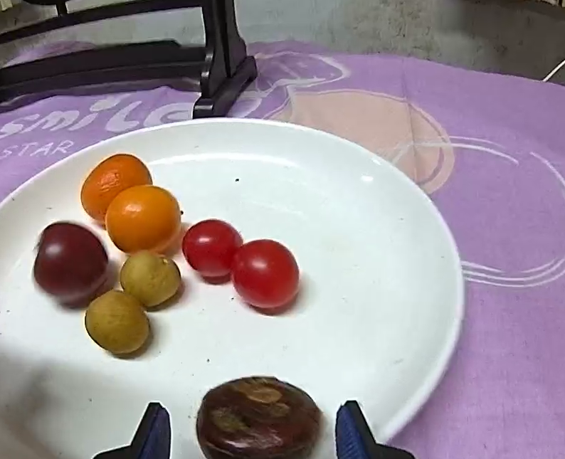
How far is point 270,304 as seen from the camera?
0.618 ft

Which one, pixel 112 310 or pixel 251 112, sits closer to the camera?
pixel 112 310

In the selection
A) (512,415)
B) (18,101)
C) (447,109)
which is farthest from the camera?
(18,101)

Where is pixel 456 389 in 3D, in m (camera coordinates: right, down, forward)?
(0.074, 0.064, 0.164)

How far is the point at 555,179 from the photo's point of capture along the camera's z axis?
0.271 metres

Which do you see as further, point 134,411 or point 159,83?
point 159,83

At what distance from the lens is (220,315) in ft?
0.640

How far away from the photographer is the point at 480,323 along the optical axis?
0.614 feet

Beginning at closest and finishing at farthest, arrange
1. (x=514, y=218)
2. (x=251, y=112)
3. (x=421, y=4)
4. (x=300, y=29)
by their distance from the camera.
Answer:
(x=514, y=218) → (x=251, y=112) → (x=421, y=4) → (x=300, y=29)

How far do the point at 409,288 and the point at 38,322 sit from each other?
18.0 cm

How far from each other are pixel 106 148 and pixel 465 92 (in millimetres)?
316

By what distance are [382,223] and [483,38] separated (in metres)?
0.854

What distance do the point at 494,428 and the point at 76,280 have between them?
0.197m

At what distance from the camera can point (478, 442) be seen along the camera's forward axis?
14.4 cm

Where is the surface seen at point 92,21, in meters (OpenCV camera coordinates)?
(-0.180, -0.213, 0.370)

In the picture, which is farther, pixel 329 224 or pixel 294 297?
pixel 329 224

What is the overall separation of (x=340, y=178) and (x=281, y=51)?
294 millimetres

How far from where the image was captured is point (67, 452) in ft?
0.445

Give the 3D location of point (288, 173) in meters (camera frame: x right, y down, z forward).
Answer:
(0.004, -0.035, 0.275)

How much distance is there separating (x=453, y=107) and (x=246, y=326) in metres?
0.274

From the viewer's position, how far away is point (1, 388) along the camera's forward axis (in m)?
0.155

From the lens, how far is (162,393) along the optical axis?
16.3 centimetres

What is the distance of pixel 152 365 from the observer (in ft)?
0.568
